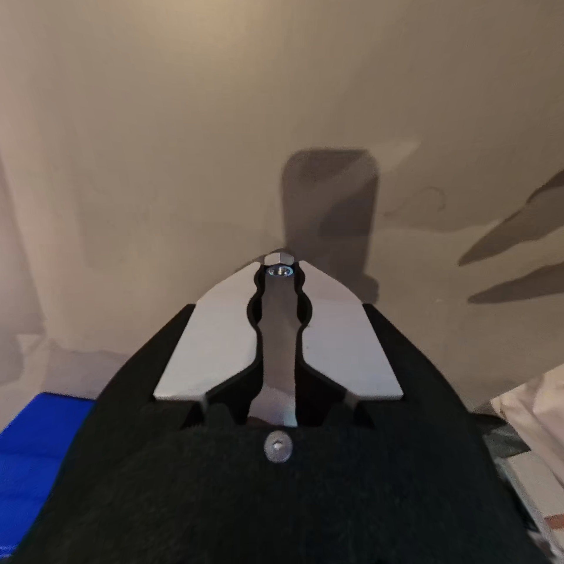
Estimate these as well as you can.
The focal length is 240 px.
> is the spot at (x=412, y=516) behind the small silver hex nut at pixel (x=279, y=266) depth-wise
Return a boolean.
false
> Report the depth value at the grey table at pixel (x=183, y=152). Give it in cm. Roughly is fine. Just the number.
11
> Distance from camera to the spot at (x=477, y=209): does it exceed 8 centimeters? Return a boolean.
true
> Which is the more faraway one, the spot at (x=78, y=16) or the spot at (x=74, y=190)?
spot at (x=74, y=190)
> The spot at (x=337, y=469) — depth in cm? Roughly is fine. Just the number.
5
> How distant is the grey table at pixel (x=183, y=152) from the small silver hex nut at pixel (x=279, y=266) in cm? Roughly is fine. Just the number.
7
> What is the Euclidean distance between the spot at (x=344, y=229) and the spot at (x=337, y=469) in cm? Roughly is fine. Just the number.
11
